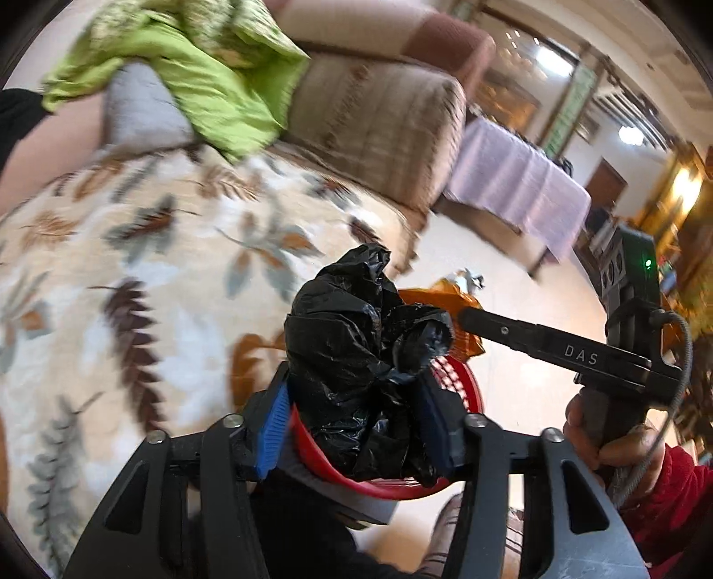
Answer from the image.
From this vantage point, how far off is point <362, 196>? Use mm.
532
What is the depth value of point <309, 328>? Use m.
0.097
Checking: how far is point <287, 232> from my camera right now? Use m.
0.360
